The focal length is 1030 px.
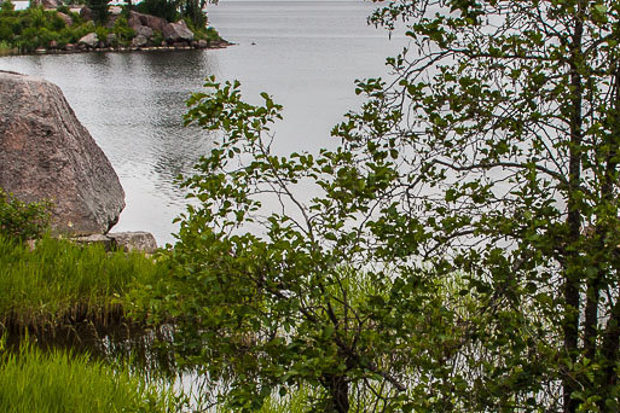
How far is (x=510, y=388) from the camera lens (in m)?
5.41

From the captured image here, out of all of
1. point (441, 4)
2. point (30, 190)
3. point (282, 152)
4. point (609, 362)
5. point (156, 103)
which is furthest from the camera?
point (156, 103)

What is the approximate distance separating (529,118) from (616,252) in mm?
971

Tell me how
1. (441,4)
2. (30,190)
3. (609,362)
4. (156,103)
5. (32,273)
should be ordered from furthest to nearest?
(156,103) → (30,190) → (32,273) → (441,4) → (609,362)

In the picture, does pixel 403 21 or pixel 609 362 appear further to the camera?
pixel 403 21

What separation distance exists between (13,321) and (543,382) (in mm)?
10646

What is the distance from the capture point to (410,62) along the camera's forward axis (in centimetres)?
646

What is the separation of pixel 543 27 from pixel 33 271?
36.1 feet

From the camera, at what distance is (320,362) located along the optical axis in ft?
17.9

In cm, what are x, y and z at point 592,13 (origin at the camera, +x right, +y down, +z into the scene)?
(152, -104, 547)

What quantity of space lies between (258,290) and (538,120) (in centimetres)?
188

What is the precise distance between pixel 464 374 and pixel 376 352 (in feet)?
1.68

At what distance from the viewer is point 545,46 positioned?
6055 mm

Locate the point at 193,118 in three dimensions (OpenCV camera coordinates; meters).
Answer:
(-0.69, -0.53, 6.39)

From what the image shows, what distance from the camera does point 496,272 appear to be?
5699mm

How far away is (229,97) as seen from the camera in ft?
19.6

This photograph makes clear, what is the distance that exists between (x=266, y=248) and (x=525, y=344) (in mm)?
1515

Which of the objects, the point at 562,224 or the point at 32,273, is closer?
the point at 562,224

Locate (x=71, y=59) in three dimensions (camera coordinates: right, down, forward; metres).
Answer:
(-16.60, -10.28, 75.16)

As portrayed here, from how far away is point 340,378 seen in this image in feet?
19.3

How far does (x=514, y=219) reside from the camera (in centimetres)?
569

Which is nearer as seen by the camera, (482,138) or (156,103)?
(482,138)

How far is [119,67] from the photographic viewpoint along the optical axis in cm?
6657
